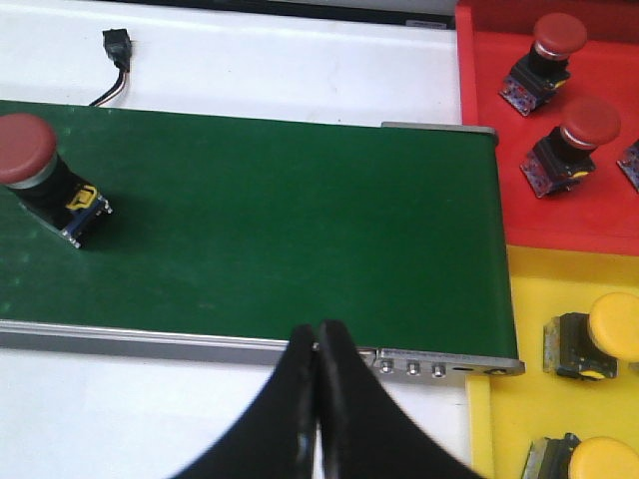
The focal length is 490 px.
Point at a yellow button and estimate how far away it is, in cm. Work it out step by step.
Location: (613, 323)
Endpoints: (613, 292), (613, 356)
Apparent span = 356 - 292 = 64 px
Physical span ~ 3.5 cm
Depth = focal length * physical span / apparent span = 490 * 3.5 / 64 = 26.8 cm
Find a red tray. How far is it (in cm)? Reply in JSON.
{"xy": [593, 217], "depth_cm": 37.9}
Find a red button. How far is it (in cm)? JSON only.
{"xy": [27, 139], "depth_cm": 23.2}
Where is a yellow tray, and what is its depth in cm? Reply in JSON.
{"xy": [520, 409], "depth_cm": 31.7}
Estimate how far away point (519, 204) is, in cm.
38.3
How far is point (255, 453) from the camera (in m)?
0.066
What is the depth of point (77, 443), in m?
0.305
